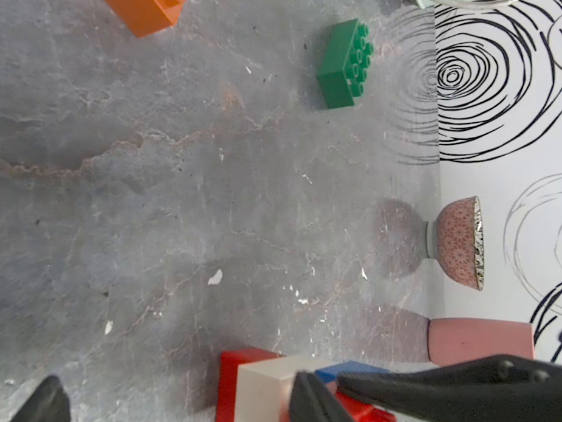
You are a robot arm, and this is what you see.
> What's the camera depth reading for point x=501, y=368?
19.0 centimetres
> Quick one: depth of point x=230, y=41?
20.2 centimetres
> Give me the depth of point x=524, y=135.
77.7 centimetres
> please estimate depth for point x=368, y=241
40.4 centimetres
